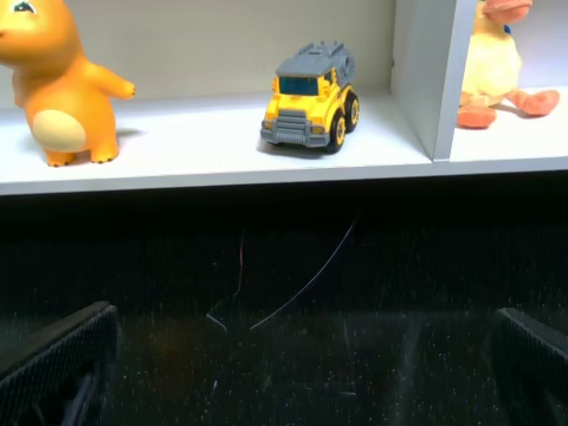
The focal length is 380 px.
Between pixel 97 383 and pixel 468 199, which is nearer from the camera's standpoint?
pixel 97 383

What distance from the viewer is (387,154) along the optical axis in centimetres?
30.1

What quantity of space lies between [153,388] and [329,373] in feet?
0.388

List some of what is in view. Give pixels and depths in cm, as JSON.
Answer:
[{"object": "yellow duck", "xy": [497, 65], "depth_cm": 33.2}, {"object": "yellow truck", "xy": [312, 96], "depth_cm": 29.0}]

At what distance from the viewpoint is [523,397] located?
0.083 metres

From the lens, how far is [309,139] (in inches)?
11.37

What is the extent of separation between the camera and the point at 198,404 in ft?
0.797

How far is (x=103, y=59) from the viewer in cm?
44.7

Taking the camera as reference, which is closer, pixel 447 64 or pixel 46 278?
pixel 447 64

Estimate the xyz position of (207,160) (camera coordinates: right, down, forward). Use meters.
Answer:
(-0.063, -0.043, 0.315)

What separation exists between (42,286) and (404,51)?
401 millimetres

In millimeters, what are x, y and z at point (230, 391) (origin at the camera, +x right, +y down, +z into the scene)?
(-35, 117, 250)

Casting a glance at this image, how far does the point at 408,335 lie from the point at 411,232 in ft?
0.411

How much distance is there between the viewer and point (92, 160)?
0.328m

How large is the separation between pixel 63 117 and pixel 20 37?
0.059 meters

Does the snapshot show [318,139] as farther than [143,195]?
No

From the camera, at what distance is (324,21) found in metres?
0.413

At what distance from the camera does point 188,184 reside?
0.303 m
